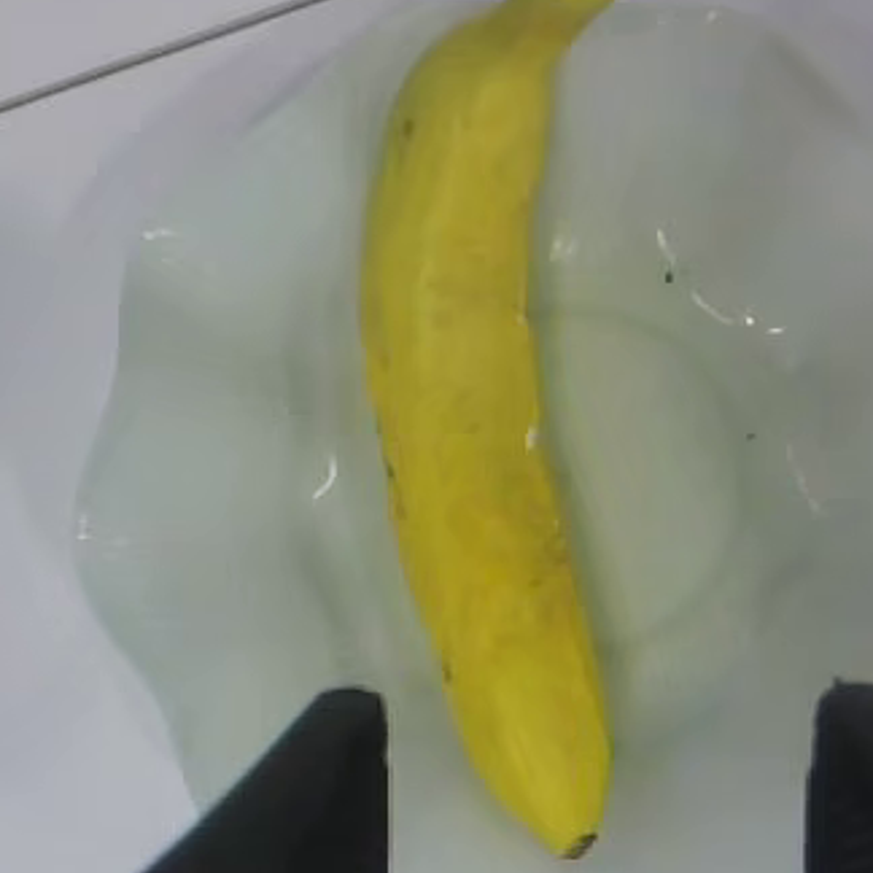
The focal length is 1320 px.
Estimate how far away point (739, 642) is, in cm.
34.0
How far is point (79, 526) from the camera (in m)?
0.291
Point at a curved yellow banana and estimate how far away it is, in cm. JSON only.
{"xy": [448, 343], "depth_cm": 30.4}
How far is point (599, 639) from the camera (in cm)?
33.8
